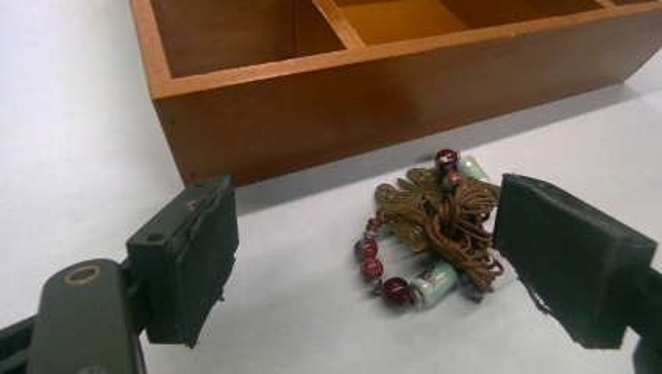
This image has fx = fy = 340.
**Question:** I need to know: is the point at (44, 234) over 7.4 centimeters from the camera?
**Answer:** Yep

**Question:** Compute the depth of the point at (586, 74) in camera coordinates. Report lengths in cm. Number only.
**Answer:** 17.8

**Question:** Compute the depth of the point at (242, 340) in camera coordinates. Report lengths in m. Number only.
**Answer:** 0.104

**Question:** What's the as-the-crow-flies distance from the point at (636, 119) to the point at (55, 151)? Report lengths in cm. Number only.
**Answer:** 28.8

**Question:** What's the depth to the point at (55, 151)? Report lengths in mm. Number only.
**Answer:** 137

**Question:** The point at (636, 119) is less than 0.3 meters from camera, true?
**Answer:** Yep

